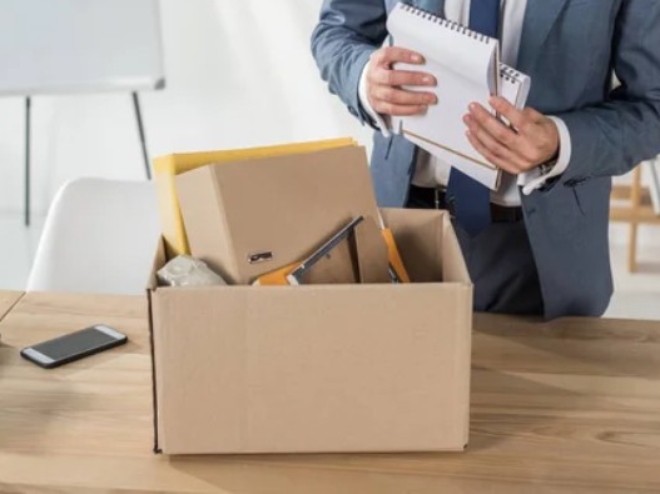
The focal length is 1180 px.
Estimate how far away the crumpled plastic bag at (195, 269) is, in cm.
129.3
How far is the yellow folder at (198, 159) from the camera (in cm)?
142.0
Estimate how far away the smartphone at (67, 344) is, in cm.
154.3
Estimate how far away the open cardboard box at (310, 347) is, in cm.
124.7
